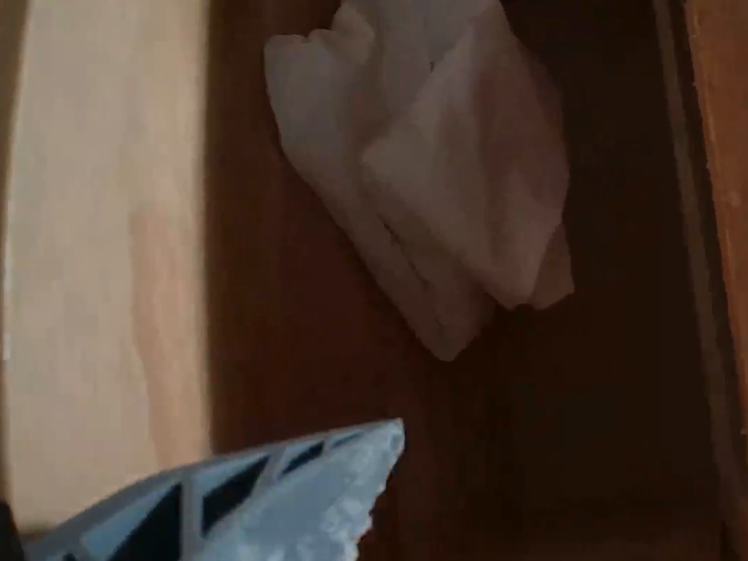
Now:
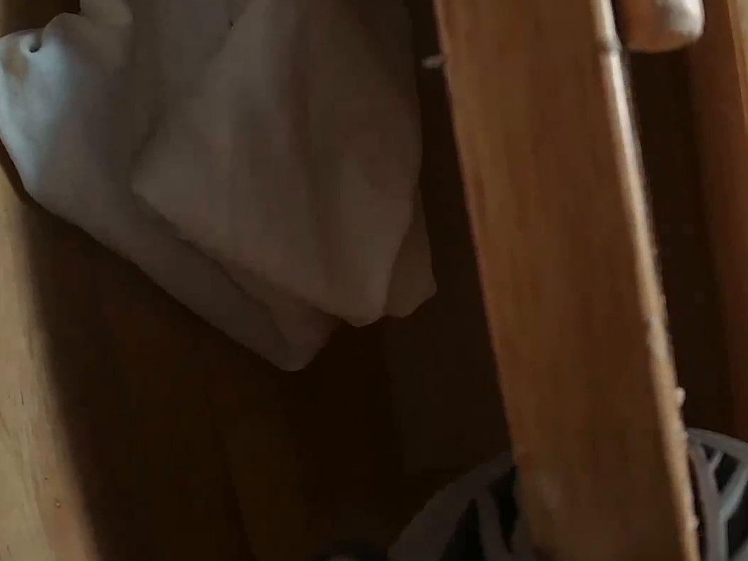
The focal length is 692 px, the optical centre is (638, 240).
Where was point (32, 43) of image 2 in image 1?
[300, 41]
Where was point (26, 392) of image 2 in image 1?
[257, 289]
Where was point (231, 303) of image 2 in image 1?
[410, 279]
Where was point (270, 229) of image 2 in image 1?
[455, 207]
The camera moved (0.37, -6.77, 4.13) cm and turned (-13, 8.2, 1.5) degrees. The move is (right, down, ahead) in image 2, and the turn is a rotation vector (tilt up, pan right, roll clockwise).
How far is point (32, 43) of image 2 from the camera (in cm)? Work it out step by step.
In image 1: (300, 41)
Lens distortion: too large to triangulate
Depth by eye ≈ 16.0 cm
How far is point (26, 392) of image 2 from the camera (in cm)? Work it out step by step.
In image 1: (257, 289)
Lens distortion: too large to triangulate
Depth by eye ≈ 15.7 cm
